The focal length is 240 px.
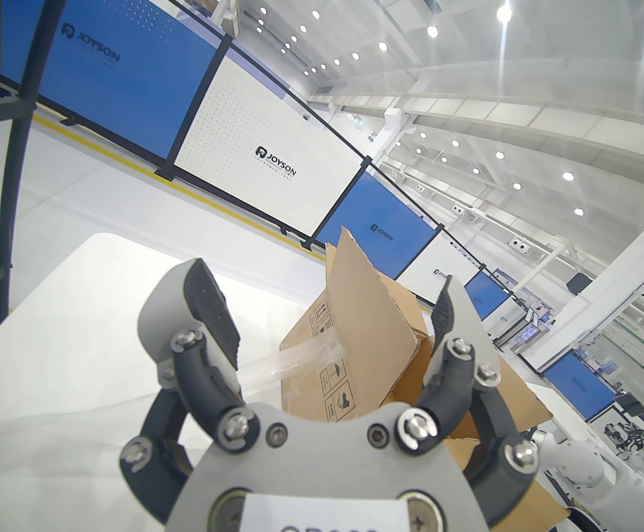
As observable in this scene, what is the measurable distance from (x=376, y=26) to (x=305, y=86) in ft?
10.405

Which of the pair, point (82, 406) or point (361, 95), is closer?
point (82, 406)

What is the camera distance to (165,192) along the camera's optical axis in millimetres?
1818

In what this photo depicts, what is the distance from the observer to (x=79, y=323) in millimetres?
291

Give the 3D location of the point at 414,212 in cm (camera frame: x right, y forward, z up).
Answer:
(103.7, 289.8, 65.3)

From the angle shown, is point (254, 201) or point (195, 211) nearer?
point (195, 211)

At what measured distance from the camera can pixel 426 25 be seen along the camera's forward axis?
6.391 metres

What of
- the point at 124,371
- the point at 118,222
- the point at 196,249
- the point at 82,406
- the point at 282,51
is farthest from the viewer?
the point at 282,51

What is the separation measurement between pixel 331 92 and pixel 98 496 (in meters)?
11.460

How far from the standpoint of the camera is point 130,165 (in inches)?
70.07

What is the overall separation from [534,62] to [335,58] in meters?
6.477

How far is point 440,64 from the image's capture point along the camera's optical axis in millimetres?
7387

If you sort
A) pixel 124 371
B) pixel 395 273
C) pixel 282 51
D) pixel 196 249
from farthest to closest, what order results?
pixel 282 51 → pixel 395 273 → pixel 196 249 → pixel 124 371

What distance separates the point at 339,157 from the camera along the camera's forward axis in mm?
2297

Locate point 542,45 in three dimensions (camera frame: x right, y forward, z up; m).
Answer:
(5.174, 5.024, 5.363)

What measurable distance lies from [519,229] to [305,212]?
8782mm

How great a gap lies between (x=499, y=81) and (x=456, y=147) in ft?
7.903

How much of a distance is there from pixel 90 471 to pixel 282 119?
2.294 metres

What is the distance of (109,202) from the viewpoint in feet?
4.434

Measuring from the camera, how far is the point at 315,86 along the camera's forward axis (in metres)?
9.192

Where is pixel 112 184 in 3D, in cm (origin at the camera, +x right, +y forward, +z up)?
(-141.3, 148.9, 53.6)

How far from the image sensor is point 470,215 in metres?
8.598
